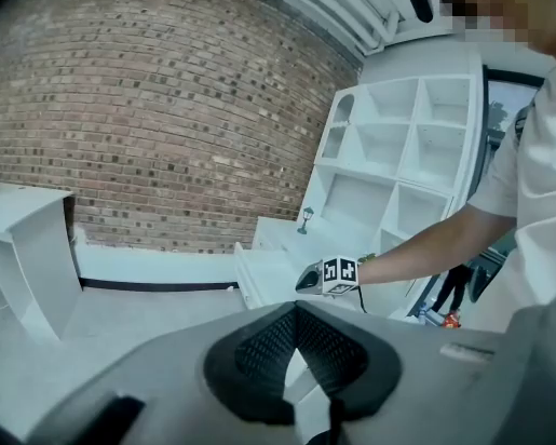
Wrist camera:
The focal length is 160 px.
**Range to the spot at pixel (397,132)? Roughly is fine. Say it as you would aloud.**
seventy-seven centimetres

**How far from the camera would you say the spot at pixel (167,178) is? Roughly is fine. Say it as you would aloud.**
ninety-seven centimetres

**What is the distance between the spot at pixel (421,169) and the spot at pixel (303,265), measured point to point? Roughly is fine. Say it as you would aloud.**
ninety-two centimetres

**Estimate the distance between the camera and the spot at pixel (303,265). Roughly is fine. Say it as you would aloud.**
seventy-five centimetres

